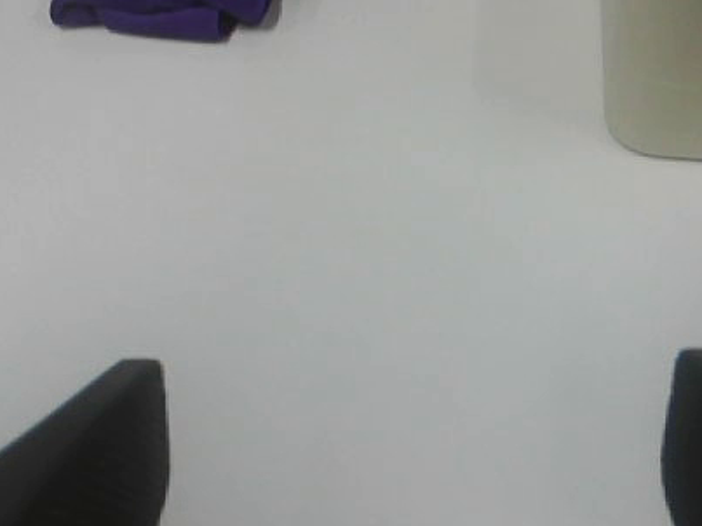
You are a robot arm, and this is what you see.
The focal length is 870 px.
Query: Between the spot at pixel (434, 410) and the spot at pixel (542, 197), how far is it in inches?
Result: 6.2
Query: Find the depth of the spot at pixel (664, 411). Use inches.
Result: 17.1
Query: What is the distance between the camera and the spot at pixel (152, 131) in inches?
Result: 22.7
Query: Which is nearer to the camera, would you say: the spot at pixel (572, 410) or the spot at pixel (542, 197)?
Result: spot at pixel (572, 410)
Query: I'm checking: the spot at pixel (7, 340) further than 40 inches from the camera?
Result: No.
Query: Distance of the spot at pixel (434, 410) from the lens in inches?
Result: 17.4
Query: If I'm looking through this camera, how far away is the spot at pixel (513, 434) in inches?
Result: 17.0
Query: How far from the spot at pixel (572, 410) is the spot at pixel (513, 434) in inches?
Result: 1.3
